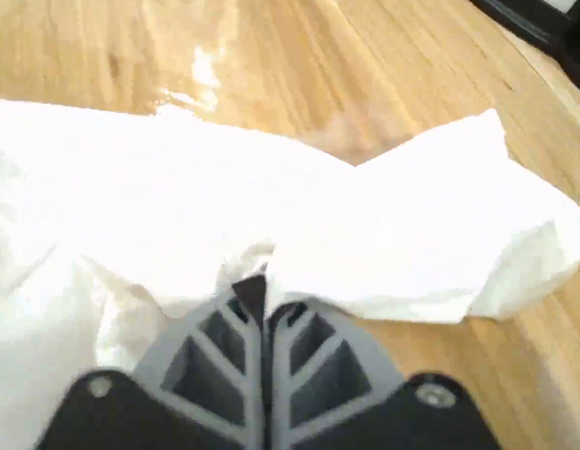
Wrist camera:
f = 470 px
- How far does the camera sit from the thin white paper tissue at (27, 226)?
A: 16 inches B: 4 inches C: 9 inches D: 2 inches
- B
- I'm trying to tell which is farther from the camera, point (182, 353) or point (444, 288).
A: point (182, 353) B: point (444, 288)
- B
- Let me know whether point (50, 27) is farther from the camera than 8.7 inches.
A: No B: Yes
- A
